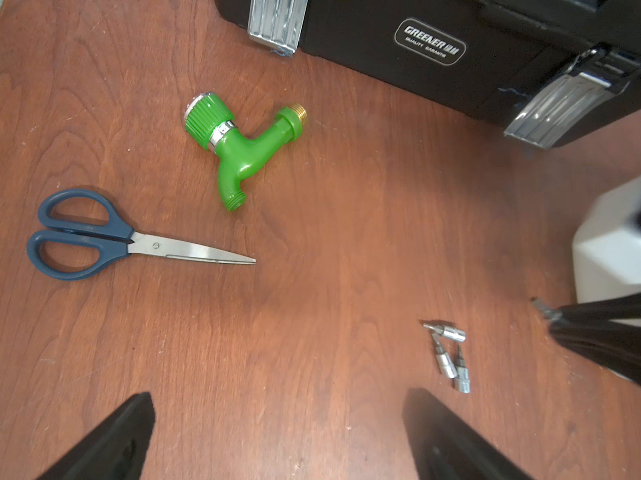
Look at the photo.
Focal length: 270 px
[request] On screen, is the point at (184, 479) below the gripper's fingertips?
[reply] Yes.
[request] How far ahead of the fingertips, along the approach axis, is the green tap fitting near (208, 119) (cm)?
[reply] 16.9cm.
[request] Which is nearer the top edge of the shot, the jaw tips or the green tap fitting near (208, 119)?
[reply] The green tap fitting near (208, 119).
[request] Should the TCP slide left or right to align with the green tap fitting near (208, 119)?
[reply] Left.
